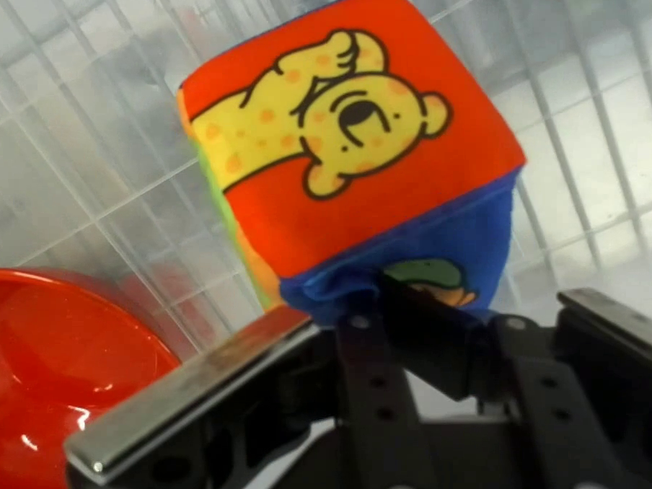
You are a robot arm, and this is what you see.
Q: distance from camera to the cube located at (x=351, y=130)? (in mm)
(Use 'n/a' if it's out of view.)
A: Somewhere near 149 mm.
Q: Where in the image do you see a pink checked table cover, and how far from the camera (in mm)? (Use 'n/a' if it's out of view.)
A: n/a
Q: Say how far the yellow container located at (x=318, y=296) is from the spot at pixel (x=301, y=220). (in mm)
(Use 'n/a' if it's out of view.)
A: n/a
